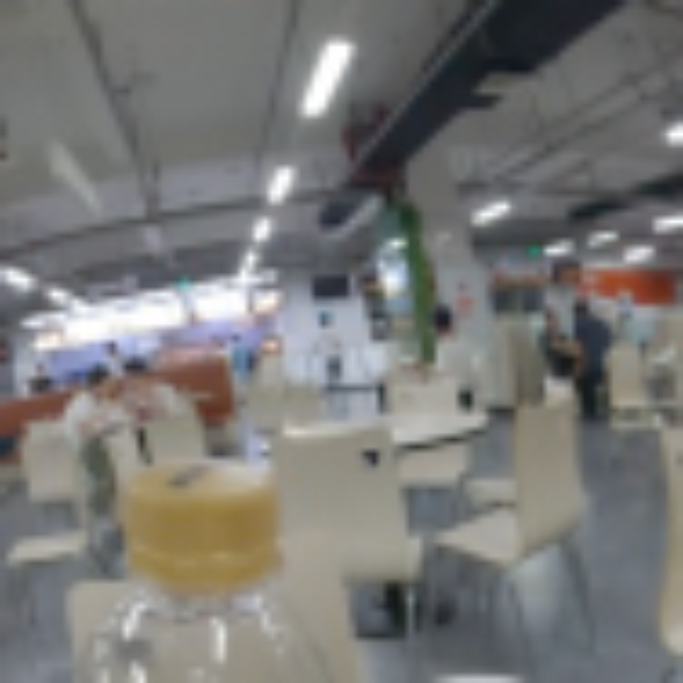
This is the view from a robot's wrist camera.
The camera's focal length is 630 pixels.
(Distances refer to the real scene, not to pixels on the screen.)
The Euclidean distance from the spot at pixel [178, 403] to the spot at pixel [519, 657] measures 3.28 meters.
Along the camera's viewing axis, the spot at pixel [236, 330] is 7.56 meters out.
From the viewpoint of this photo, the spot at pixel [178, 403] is 4.60 meters away.
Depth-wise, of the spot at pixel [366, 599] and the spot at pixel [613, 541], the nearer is the spot at pixel [366, 599].
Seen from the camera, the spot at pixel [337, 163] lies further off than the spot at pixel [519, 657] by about 5.77 meters.
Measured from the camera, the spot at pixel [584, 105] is 5.75 meters away.
